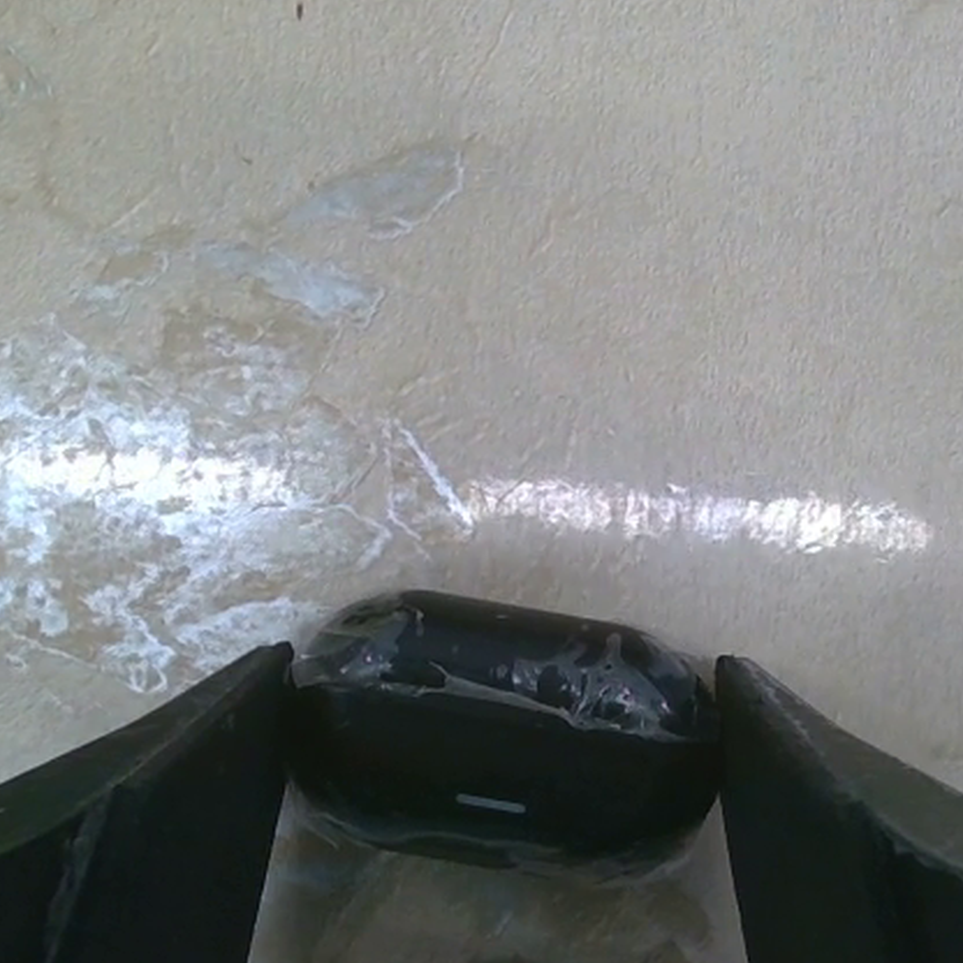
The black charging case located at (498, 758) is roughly 1.5 inches across.
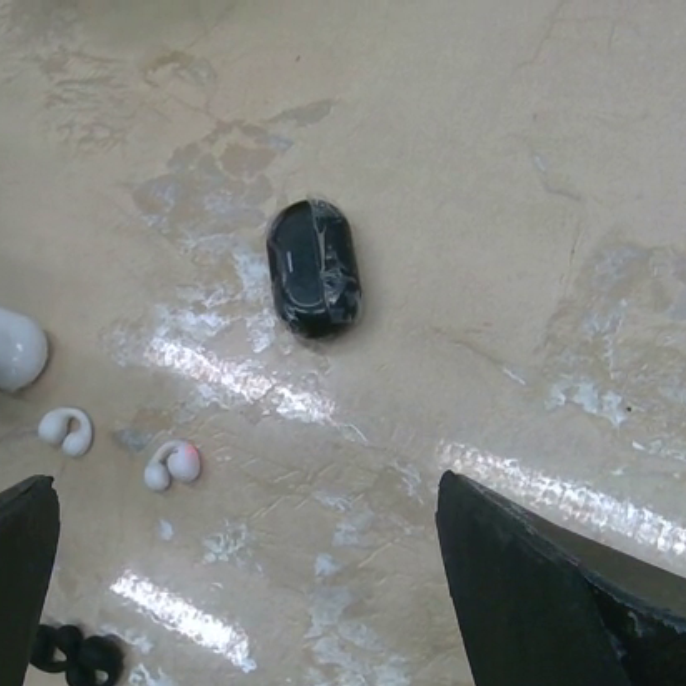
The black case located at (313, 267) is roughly 1.5 inches across.
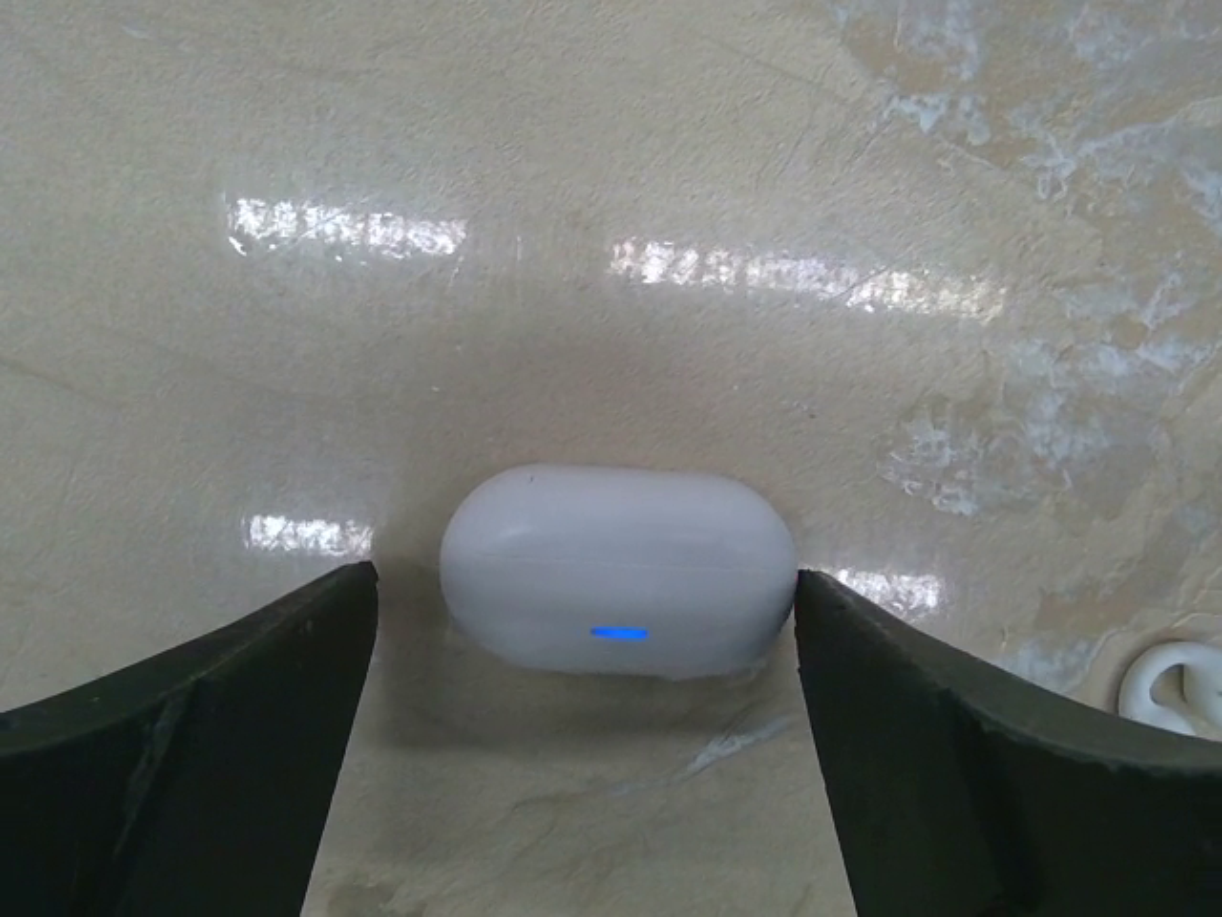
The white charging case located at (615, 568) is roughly 1.5 inches across.
